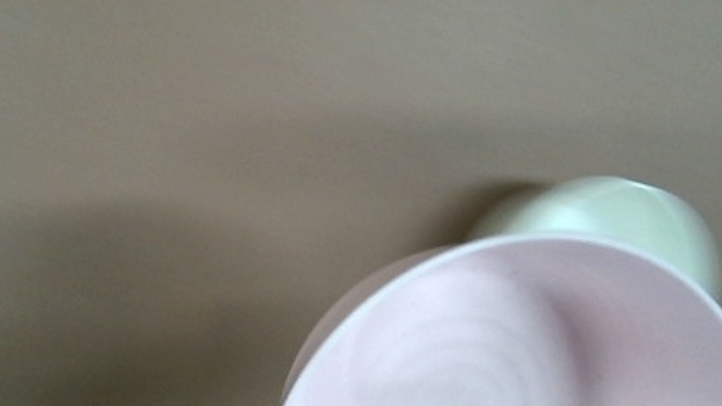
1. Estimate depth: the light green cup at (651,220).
Roughly 13.2 in.
